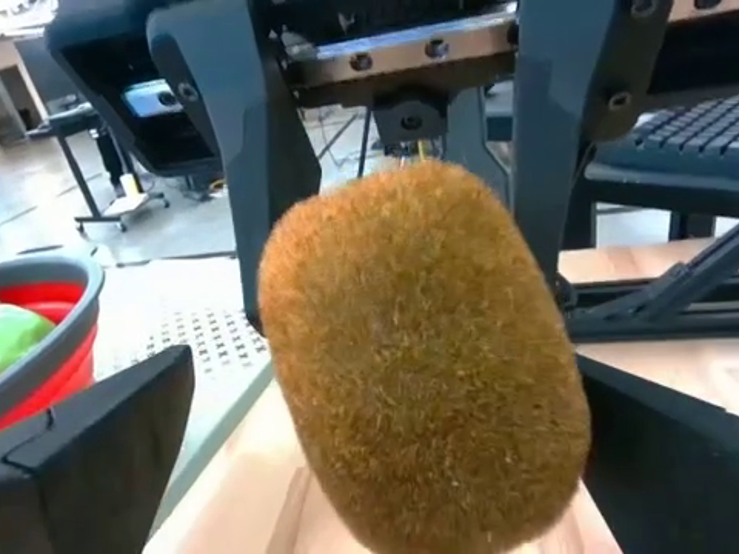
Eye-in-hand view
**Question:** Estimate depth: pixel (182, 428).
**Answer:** 99 mm

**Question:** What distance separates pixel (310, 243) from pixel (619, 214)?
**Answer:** 732 mm

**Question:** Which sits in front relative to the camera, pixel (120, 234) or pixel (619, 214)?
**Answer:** pixel (619, 214)

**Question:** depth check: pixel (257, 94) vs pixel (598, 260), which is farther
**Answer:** pixel (598, 260)

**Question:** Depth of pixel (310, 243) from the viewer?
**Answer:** 75 mm

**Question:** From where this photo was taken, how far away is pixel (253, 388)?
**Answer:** 276 mm

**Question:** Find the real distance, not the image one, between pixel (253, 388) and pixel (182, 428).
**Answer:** 181 mm

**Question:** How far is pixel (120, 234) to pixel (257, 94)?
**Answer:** 4013 mm

